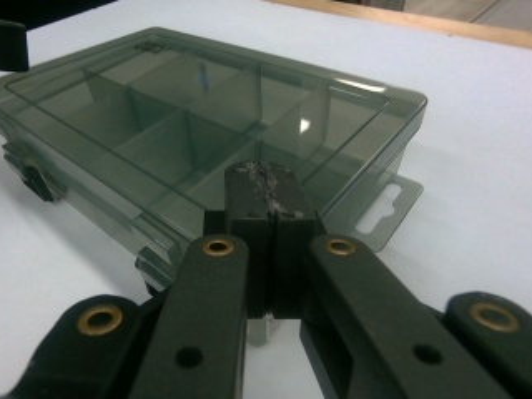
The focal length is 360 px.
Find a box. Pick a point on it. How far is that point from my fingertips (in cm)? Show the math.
Where the fingertips would meet: at (259, 220), depth ≈ 11.2 cm
Box: at (127, 120), depth ≈ 21.8 cm
Ahead = object depth - fingertip depth = 21.8 - 11.2 = 10.6 cm
Right of the fingertips ≈ -7.1 cm
Down from the fingertips ≈ -5.4 cm
Total distance = √(ahead² + right² + down²) = √(10.6² + (-7.1)² + (-5.4)²) = 13.9 cm
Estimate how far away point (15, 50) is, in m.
0.186
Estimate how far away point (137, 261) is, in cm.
12.3
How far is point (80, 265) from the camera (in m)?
0.172
